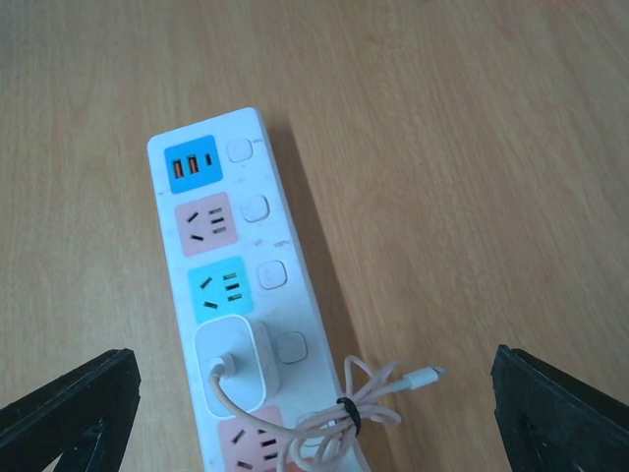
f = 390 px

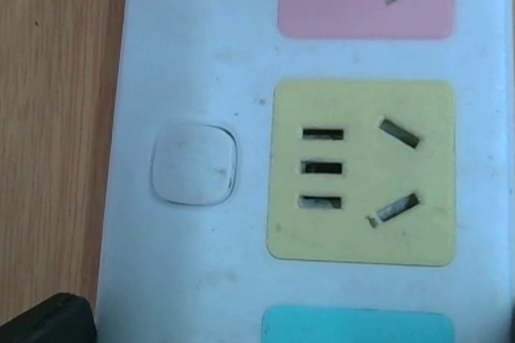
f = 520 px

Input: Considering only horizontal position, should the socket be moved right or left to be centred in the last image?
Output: left
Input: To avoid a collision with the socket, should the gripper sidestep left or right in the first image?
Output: right
